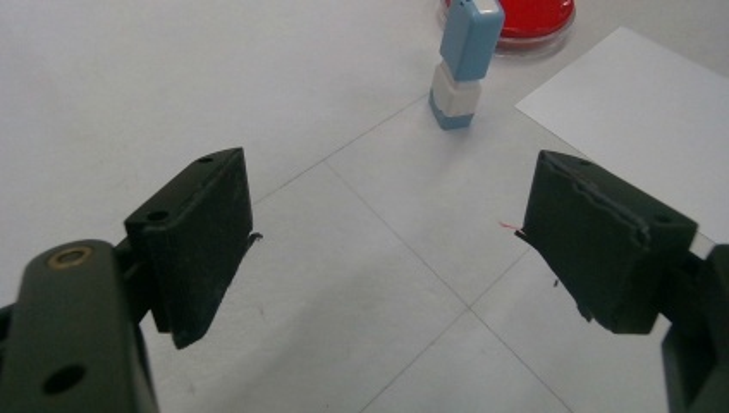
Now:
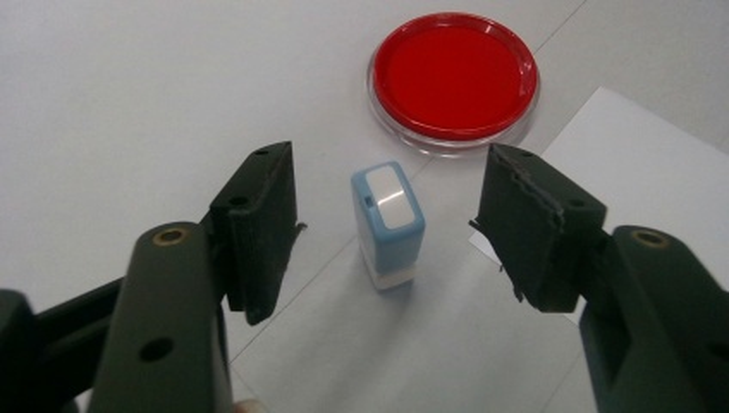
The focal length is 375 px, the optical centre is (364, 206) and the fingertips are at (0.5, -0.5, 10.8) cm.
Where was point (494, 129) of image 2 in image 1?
[540, 32]
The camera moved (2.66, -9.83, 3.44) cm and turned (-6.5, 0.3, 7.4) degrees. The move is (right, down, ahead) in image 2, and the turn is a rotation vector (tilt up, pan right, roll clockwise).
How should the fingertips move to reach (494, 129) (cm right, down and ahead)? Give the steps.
Same point in image 1: (540, 32)
Lens distortion: small
With the camera's turn undone = (540, 32) rotated by (6.5, -0.3, -7.4) degrees = (521, -45)
Parallax in y = -45 - 129 = -174 px
Pixels from centre = -45 - 206 = -251 px
Depth = (focal length * move down - pixels from centre * move ahead) / parallax = (375 * (-9.83) - (-251) * 3.44) / (-174) = (-3686.25 - (-863.44)) / (-174) = -2822.81 / (-174) = 16.2 cm
Right of the camera = (x - centre x) * depth / focal length = (494 - 364) * 16.2 / 375 = 5.6 cm
Down from the camera = (y - centre y) * depth / focal length = (129 - 206) * 16.2 / 375 = -3.3 cm
Offset = (right, down, depth) - fingertips = (5.6, -3.3, 16.2) - (0.5, -0.5, 10.8) = (5.1, -2.8, 5.4) cm
Between the fingers? no
